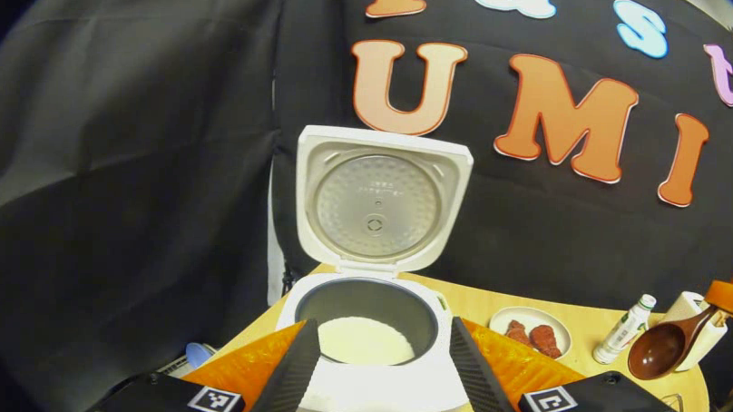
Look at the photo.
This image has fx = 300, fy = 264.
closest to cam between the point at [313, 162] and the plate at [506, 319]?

Going with the point at [313, 162].

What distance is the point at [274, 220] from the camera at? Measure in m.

The camera is 1.051 metres from the point at [274, 220].

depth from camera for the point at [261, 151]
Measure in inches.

Around 35.3 inches.

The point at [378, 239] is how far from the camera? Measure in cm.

I'd estimate 45.6 centimetres.

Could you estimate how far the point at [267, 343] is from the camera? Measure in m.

The depth is 0.116 metres.

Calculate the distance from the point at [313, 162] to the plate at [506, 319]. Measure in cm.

Just about 56.3 centimetres.

